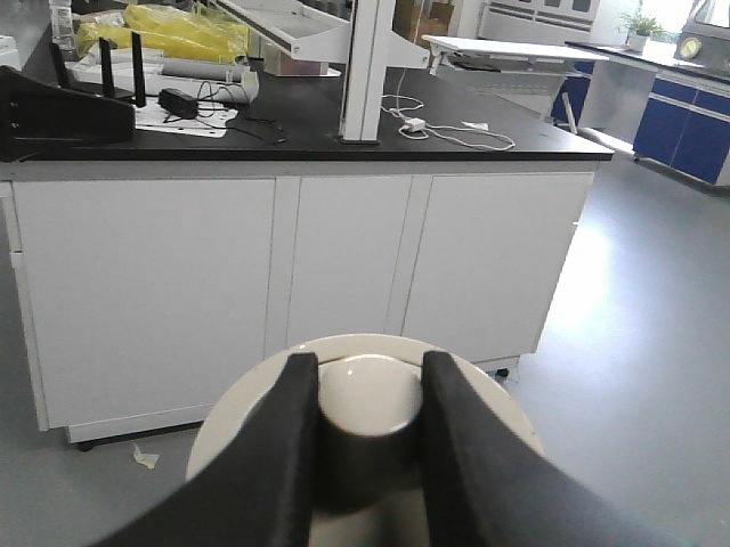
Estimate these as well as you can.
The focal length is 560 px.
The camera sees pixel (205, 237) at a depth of 49.1 in.
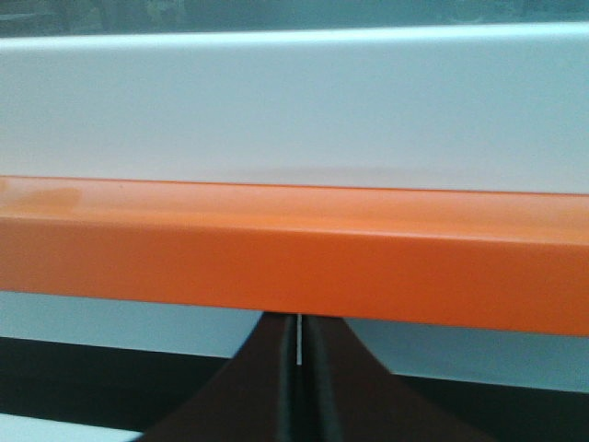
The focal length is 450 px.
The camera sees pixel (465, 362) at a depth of 5.3 in.
